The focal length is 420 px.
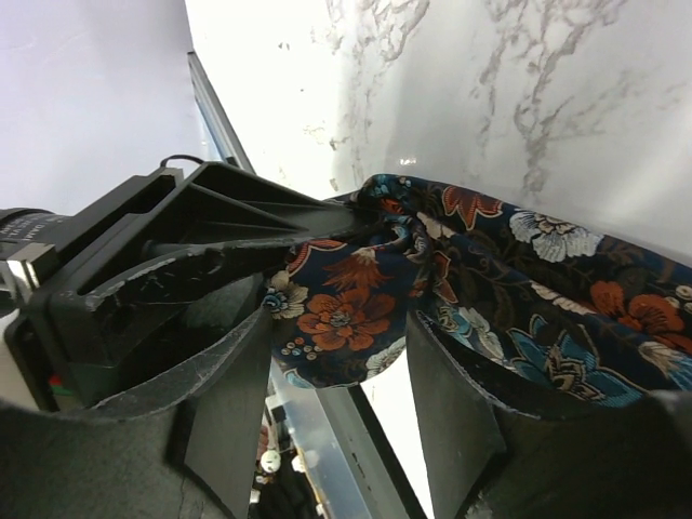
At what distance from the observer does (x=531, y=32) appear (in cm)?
10.1

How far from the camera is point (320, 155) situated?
254mm

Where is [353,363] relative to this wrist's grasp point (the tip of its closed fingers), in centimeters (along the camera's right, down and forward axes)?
(0.5, 1.8, 0.9)

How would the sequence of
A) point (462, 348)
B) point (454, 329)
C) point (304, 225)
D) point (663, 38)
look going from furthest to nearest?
point (304, 225)
point (454, 329)
point (462, 348)
point (663, 38)

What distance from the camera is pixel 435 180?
156 mm

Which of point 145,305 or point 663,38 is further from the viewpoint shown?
point 145,305

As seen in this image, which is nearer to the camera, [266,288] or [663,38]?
[663,38]

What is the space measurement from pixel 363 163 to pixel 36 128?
2.005ft

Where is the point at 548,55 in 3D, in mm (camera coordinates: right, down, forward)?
(48, -48, 99)

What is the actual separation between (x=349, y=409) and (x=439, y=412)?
28.0 centimetres

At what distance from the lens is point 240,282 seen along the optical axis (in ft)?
0.499

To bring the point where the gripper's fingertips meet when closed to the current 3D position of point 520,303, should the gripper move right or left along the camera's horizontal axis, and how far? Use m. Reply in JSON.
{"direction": "right", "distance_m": 0.049}

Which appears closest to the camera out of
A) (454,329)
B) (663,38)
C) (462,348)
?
(663,38)

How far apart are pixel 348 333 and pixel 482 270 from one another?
0.053 m

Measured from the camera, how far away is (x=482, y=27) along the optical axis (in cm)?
11.4

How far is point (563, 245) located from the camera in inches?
4.10

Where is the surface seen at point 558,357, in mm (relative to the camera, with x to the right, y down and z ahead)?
(52, 24, 103)

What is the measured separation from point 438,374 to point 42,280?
0.105m

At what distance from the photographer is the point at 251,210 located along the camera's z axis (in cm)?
16.7

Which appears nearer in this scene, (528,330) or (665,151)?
(665,151)

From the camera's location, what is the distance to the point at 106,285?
0.110 m

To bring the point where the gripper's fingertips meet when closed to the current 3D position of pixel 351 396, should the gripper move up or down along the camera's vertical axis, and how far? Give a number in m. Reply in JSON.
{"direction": "down", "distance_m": 0.093}

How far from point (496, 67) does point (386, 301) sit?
0.079 metres

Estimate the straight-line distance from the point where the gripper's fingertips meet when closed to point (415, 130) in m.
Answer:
0.075

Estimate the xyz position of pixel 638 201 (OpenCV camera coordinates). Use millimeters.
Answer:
(63, -13, 90)

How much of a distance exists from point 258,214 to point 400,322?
6.9 centimetres

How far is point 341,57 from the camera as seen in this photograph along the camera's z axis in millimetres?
193
